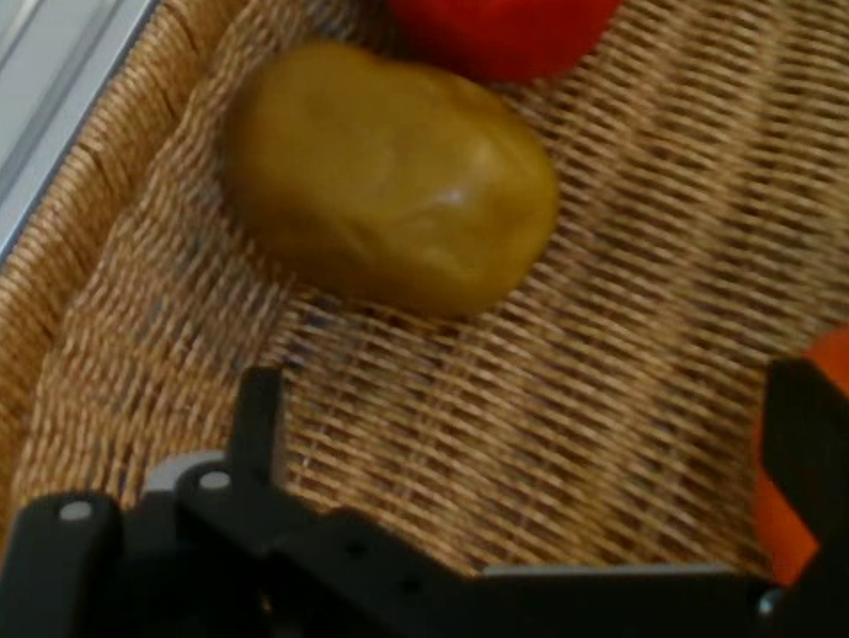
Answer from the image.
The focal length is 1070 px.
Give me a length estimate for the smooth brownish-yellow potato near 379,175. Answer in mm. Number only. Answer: 88
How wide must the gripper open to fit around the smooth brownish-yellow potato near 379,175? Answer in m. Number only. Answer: 0.063
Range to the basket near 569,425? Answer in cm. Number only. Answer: 28.0
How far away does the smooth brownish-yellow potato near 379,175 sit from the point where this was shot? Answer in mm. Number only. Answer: 263
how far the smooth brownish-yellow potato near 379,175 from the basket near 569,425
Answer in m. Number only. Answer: 0.084
